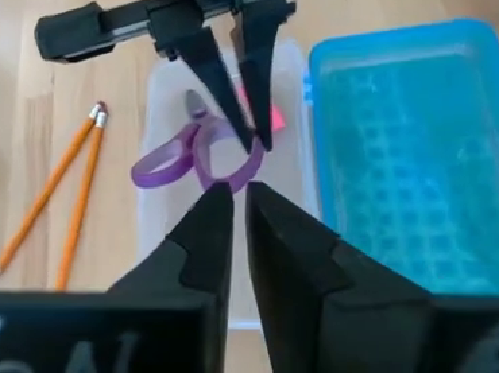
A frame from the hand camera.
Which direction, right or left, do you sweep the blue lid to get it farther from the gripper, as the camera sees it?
Right.

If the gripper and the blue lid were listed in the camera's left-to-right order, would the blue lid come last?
Yes.

